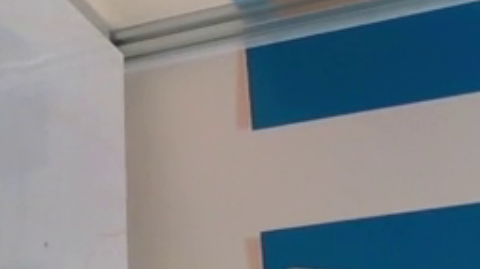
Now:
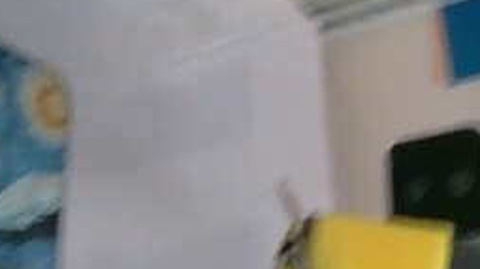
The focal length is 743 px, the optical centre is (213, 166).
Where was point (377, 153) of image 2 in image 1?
[176, 191]
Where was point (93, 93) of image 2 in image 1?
out of view
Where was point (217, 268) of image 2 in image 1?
out of view
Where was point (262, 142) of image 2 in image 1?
[53, 182]
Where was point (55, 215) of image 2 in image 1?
out of view
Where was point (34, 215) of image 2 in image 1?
out of view
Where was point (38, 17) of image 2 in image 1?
out of view
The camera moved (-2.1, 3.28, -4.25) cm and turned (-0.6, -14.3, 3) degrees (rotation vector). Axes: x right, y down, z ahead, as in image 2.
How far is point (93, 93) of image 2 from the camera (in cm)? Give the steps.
Match in image 1: out of view, so can't triangulate
Depth by eye ≈ 48.6 cm
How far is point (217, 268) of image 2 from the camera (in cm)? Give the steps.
Match in image 1: out of view, so can't triangulate
Depth by eye ≈ 57.0 cm
